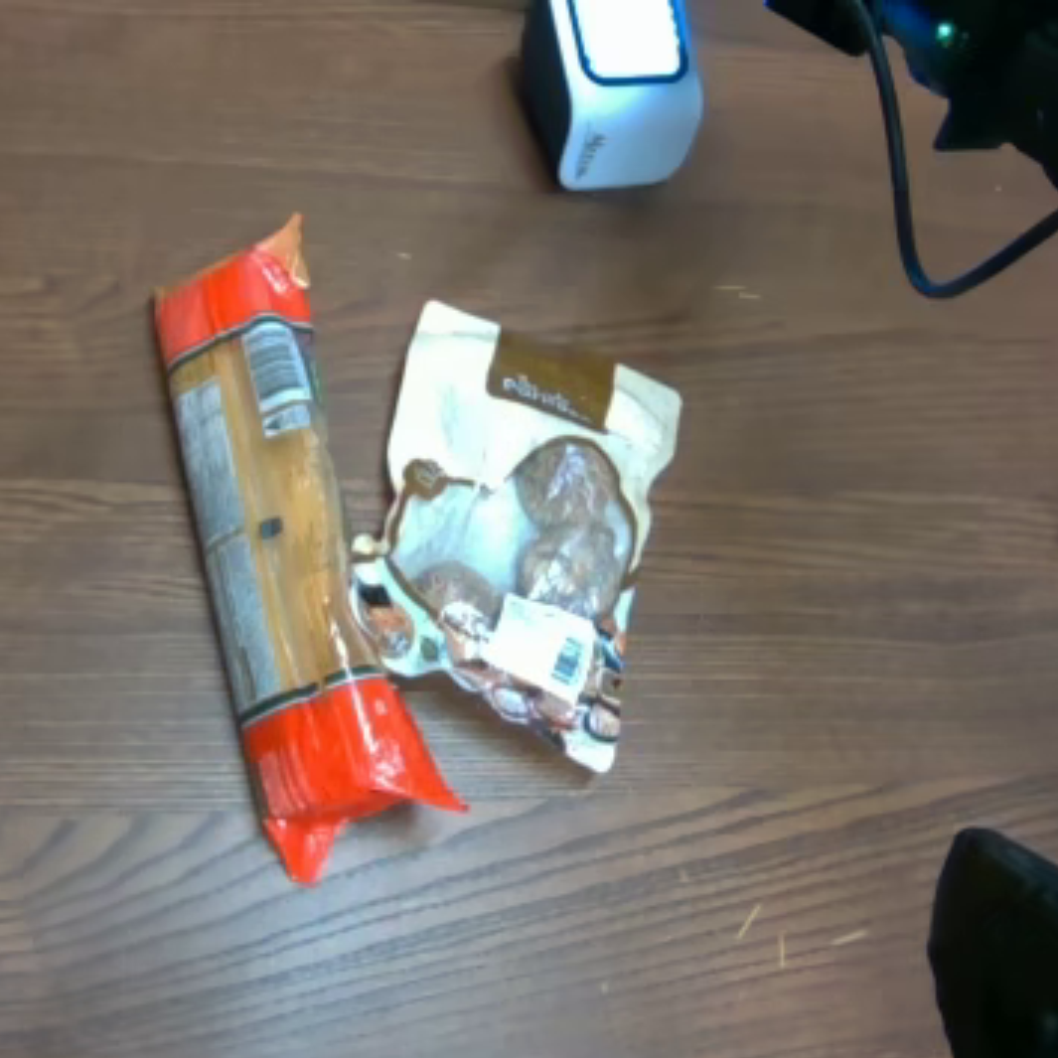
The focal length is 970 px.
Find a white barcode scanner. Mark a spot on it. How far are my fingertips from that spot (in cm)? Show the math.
Where the fingertips would meet: pixel (399, 880), depth ≈ 9.5 cm
White barcode scanner: pixel (606, 64), depth ≈ 56.5 cm
Ahead = object depth - fingertip depth = 56.5 - 9.5 = 47.0 cm
Right of the fingertips ≈ 11.7 cm
Down from the fingertips ≈ -31.2 cm
Distance = sqrt(ahead^2 + right^2 + down^2) = sqrt(47.0^2 + 11.7^2 + (-31.2)^2) = 57.6 cm
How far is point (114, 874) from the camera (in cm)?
40.4
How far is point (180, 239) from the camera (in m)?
0.540
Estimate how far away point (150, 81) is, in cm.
58.3
